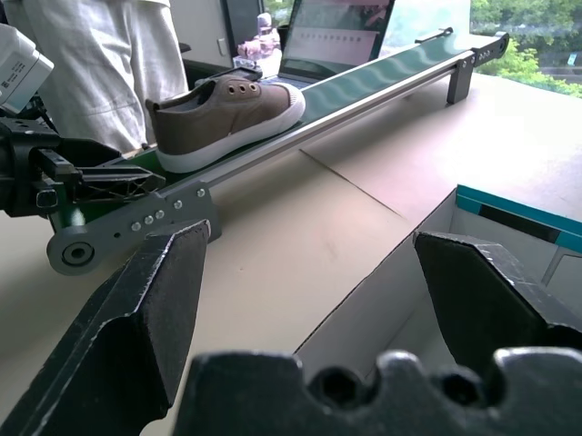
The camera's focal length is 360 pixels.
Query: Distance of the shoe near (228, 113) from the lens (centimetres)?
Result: Maybe 29.9 centimetres.
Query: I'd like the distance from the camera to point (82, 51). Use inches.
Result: About 27.1 inches from the camera.
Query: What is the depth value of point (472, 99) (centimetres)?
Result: Point (472, 99) sits about 55.5 centimetres away.
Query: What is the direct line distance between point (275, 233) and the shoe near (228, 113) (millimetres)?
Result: About 123 millimetres apart.
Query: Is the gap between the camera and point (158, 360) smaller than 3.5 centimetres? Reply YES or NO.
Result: NO
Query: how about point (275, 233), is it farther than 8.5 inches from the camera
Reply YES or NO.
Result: YES
